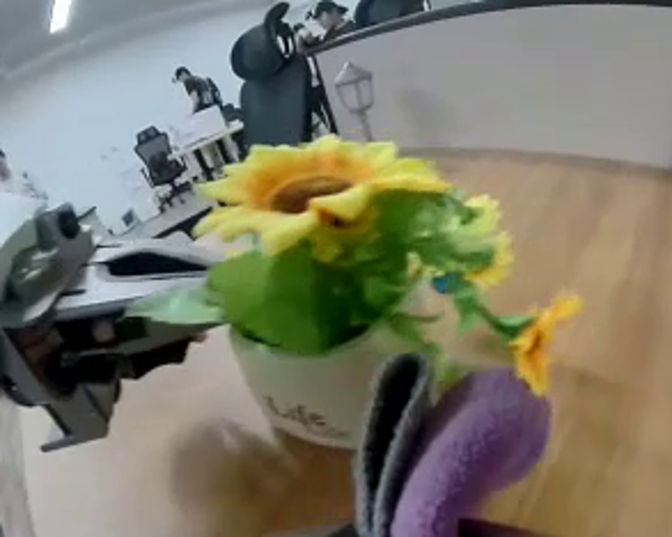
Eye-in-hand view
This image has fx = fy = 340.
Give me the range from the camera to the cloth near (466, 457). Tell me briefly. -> 80 mm, roughly.
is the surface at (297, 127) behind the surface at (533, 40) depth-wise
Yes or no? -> yes
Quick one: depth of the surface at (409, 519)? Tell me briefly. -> Looks like 70 mm.
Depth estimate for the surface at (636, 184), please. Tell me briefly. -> 362 mm, roughly.
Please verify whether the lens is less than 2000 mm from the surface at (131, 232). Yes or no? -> no
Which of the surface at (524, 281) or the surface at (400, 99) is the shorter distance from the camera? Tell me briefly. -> That would be the surface at (524, 281).
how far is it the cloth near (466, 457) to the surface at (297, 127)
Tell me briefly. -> ~916 mm
